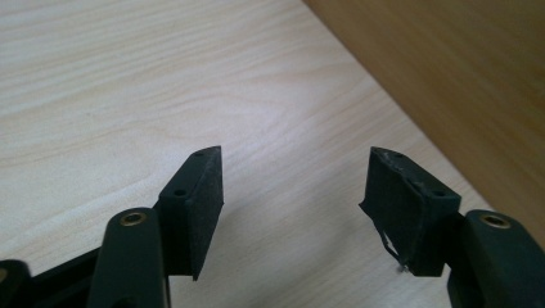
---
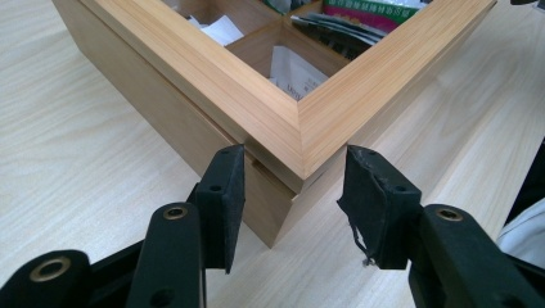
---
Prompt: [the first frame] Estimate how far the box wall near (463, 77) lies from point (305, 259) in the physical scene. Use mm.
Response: 93

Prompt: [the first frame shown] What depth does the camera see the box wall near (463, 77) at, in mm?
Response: 107

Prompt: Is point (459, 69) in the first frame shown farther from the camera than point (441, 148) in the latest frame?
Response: no

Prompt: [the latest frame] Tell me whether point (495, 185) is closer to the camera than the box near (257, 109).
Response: no

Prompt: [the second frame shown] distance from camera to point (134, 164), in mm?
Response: 184

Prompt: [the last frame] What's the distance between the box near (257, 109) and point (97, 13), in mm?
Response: 108

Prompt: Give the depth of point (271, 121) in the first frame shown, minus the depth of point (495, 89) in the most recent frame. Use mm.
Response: -130

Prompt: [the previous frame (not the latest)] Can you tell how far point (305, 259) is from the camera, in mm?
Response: 106

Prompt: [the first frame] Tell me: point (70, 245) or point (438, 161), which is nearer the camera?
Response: point (70, 245)

